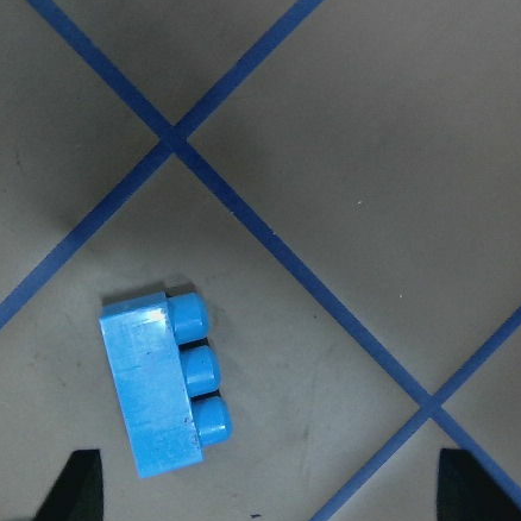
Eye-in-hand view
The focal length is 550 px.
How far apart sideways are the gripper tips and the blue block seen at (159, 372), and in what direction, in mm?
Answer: 51 millimetres to the left
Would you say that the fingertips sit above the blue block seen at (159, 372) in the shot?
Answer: no
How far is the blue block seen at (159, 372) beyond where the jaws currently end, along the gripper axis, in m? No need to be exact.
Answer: approximately 0.13 metres
